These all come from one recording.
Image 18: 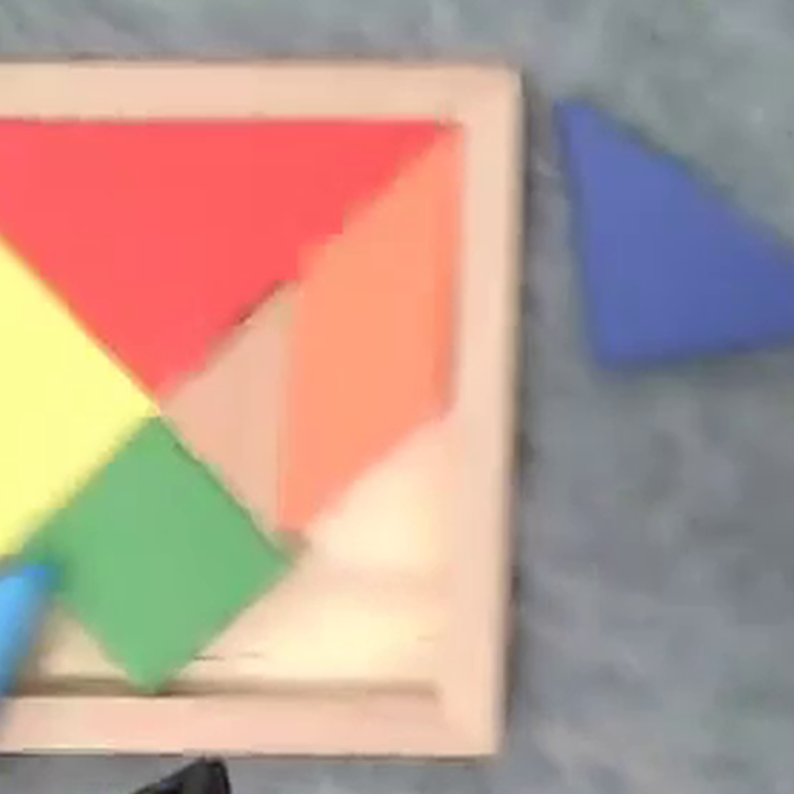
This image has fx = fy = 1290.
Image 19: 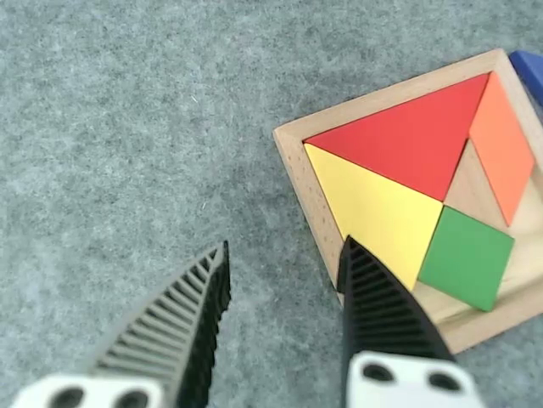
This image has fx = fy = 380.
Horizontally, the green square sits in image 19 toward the right.
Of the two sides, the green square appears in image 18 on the left.
